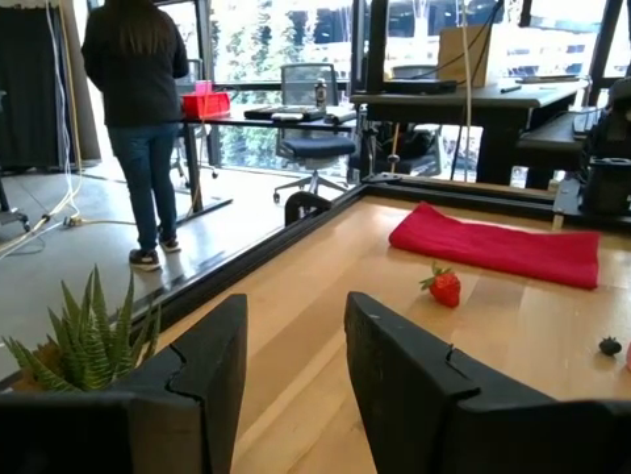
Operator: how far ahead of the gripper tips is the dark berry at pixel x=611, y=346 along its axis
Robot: 22.1cm.
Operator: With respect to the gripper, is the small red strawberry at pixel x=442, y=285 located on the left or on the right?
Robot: Right.
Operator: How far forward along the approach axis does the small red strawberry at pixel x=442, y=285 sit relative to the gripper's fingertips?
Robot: 31.6cm.
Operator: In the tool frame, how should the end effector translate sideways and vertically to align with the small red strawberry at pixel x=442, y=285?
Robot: Right by 18.4cm, then down by 14.5cm.
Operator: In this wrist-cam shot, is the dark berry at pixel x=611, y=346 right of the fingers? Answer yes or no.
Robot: Yes.
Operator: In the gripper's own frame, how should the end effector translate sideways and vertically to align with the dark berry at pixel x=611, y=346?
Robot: Right by 29.8cm, then down by 15.8cm.
